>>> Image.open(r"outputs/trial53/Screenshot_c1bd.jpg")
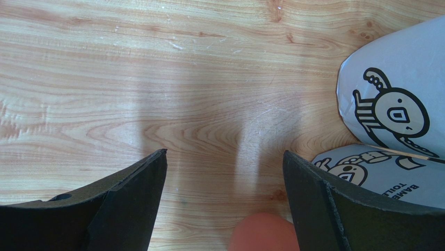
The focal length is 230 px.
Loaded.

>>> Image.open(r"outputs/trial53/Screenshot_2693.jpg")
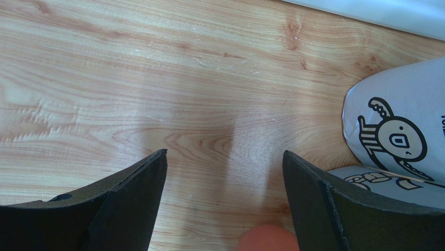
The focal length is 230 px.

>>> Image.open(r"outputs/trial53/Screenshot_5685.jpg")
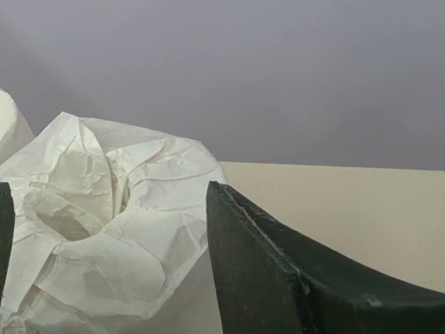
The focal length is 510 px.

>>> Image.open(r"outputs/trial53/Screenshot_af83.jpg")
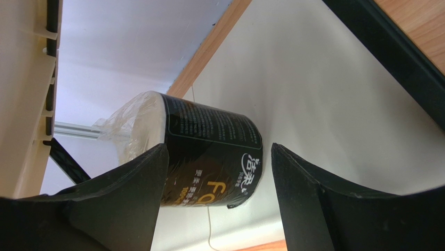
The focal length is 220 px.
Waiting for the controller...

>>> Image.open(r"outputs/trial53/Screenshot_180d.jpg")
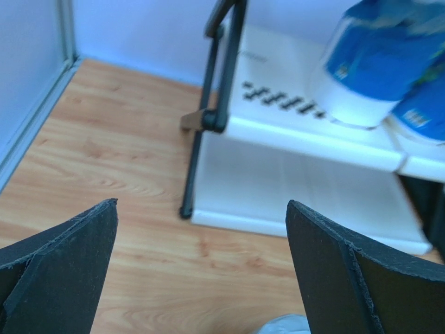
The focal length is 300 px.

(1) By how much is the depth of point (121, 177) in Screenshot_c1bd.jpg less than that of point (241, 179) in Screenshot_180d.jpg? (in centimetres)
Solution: 46.6 centimetres
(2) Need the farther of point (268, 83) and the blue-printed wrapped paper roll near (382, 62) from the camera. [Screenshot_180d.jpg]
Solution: point (268, 83)
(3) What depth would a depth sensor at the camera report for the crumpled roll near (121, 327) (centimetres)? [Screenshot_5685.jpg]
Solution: 14.2 centimetres
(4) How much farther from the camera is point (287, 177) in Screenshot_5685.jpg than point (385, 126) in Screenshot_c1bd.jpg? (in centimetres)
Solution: 16.8 centimetres
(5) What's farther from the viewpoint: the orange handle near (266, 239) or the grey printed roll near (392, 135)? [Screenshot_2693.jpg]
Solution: the orange handle
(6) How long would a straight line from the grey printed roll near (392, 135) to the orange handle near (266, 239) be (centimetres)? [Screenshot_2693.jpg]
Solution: 13.4 centimetres
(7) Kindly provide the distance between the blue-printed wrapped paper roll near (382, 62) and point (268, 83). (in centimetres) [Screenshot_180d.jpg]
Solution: 13.2 centimetres
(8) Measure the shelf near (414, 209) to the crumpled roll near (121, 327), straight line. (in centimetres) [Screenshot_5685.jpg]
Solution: 20.0 centimetres
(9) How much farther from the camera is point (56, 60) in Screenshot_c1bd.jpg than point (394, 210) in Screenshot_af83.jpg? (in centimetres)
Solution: 12.3 centimetres
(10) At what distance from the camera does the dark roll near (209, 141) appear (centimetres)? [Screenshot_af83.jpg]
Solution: 18.2 centimetres
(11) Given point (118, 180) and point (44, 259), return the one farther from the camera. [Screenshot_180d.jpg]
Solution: point (118, 180)
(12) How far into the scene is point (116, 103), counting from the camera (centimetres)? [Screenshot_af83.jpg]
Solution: 59.9 centimetres
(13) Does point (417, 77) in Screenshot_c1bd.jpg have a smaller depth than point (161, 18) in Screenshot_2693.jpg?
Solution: yes
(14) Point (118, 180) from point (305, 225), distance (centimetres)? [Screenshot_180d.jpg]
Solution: 44.2 centimetres
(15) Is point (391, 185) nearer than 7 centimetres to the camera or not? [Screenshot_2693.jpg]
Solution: no
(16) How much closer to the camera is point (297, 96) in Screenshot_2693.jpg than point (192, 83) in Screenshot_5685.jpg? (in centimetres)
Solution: 30.8 centimetres
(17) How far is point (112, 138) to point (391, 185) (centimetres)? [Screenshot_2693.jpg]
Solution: 22.2 centimetres
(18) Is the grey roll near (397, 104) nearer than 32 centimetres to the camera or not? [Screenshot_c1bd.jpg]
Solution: yes
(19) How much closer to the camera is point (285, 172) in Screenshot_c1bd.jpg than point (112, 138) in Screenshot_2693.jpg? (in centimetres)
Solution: 4.7 centimetres
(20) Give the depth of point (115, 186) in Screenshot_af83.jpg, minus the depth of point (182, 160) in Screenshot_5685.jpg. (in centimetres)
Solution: -10.6 centimetres
